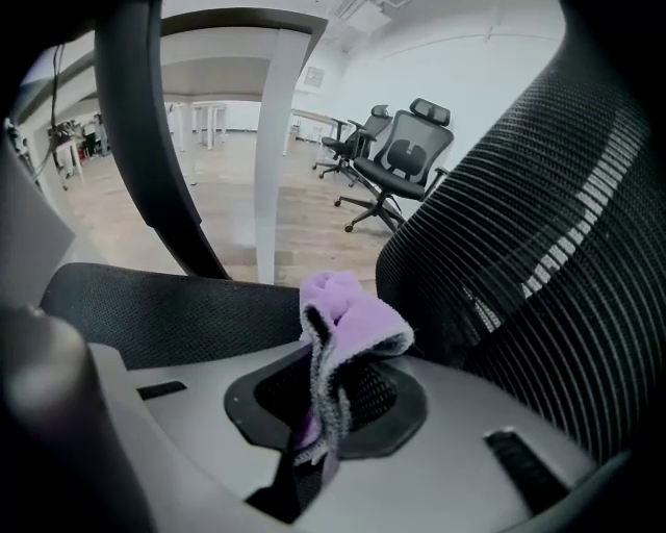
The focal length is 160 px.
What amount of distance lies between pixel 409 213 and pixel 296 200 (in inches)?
41.28

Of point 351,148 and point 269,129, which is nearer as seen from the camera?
point 269,129

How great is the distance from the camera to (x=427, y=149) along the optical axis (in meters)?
0.999

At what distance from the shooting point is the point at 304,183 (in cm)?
152.8

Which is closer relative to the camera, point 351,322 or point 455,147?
point 351,322

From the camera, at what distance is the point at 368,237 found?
115.7cm

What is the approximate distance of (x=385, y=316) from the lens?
0.272ft

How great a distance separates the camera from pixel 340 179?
1.973m

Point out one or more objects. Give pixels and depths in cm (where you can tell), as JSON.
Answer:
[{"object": "seat", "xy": [178, 302]}, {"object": "mesh backrest", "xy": [541, 239]}, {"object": "purple cloth", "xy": [349, 323], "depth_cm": 9.0}]

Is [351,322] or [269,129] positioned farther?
[269,129]

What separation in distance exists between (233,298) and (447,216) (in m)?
0.152

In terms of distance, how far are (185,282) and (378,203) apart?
1253 millimetres

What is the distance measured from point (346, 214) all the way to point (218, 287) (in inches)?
50.38

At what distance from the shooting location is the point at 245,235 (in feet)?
2.686

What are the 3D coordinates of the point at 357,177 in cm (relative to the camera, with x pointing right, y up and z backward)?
(34.7, 123.6, -209.2)

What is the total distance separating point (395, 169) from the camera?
1.207 m

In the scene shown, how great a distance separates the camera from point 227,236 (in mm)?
775

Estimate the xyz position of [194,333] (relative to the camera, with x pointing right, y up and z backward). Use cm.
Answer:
(-9.9, -5.0, -8.5)
